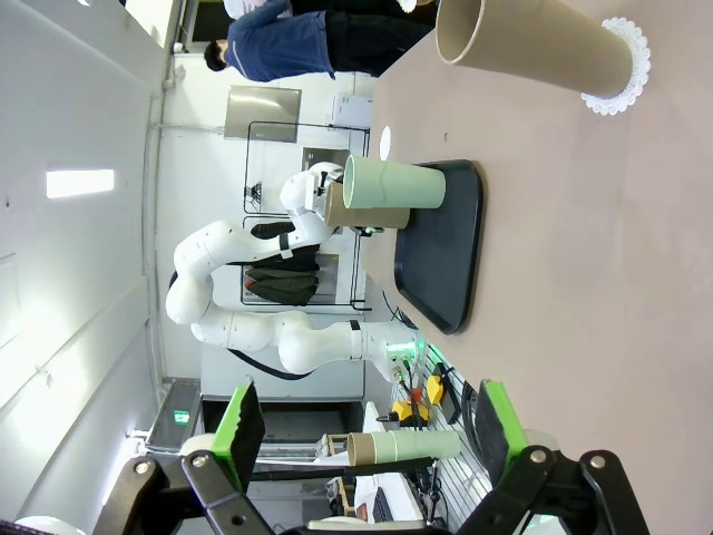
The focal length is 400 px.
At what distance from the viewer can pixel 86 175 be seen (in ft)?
7.425

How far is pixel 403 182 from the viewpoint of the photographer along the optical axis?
0.620 metres

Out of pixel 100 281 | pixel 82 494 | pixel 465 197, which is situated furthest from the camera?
pixel 100 281

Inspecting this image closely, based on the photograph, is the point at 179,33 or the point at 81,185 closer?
the point at 81,185

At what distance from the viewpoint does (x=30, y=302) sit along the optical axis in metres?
1.718

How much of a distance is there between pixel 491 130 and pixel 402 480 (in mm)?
933

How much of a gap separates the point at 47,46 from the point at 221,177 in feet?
7.787

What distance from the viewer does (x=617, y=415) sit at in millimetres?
279

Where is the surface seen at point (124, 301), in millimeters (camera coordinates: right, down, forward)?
(-1990, 208, 3037)

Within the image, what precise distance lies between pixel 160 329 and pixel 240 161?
1996 mm

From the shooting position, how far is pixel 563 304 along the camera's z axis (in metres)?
0.364

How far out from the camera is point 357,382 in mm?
4687

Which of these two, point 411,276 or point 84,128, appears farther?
point 84,128

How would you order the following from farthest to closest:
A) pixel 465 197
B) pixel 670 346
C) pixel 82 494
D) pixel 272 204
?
pixel 272 204 → pixel 82 494 → pixel 465 197 → pixel 670 346

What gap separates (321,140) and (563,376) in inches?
159.09

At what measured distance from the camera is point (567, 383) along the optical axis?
35.0cm

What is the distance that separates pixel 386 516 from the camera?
1104mm

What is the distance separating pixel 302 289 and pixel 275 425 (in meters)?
1.637

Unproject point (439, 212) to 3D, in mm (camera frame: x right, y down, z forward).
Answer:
(135, -108, 665)

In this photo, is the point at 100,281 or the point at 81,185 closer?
the point at 81,185

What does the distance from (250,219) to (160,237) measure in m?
0.963

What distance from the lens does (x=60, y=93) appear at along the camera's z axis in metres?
1.751

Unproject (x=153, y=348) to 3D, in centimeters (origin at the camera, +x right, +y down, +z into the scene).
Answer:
(-215.6, 74.8, 382.9)
